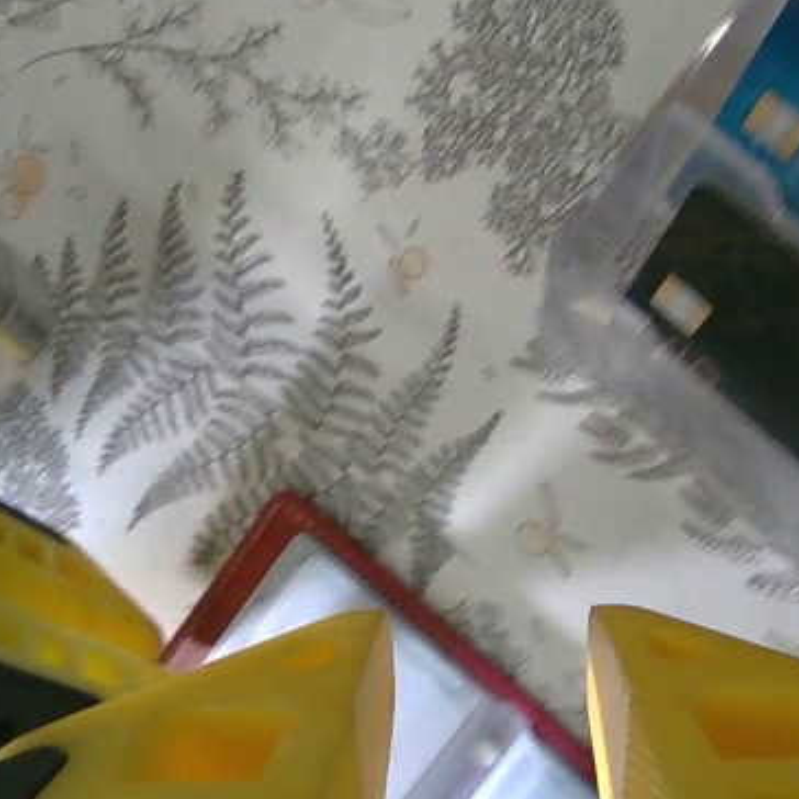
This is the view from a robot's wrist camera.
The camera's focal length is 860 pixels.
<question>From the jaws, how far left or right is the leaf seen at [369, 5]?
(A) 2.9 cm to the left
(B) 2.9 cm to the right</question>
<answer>(A) 2.9 cm to the left</answer>
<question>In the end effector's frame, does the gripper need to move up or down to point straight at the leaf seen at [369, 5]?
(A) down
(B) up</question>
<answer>(B) up</answer>
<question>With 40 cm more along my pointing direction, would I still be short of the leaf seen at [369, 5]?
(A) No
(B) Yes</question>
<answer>(A) No</answer>
